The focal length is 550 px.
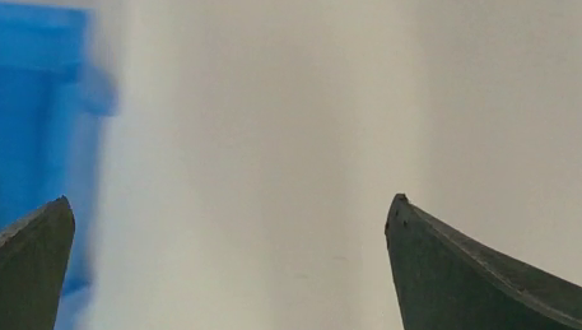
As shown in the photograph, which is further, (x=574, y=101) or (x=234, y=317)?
(x=574, y=101)

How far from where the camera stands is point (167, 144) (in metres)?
0.40

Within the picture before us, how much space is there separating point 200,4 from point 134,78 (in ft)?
0.25

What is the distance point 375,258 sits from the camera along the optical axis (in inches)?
16.24

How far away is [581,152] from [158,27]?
33.4cm

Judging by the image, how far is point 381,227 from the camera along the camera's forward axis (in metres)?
0.41

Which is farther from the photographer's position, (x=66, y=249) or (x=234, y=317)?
(x=234, y=317)

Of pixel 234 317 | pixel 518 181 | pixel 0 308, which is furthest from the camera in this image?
pixel 518 181

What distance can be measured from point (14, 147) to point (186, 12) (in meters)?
0.16

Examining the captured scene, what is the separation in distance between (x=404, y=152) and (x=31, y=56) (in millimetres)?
275

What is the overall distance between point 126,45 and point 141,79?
0.096ft

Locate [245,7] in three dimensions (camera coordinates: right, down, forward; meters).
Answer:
(-0.036, -0.121, 0.416)

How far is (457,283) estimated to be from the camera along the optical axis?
10.7 centimetres

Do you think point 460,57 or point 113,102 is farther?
point 460,57

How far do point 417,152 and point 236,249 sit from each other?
153 mm

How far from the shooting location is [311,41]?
42.0 centimetres

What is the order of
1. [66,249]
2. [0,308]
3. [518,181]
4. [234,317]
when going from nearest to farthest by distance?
[0,308] < [66,249] < [234,317] < [518,181]

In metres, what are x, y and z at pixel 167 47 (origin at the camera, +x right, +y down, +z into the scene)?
(-0.094, -0.089, 0.407)

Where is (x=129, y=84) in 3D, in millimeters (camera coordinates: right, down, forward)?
(-122, -60, 402)

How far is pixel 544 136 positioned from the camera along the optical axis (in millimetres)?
434

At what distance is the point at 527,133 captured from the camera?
0.43 meters

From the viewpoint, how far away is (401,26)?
1.406 ft

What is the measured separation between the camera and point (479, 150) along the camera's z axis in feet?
1.40
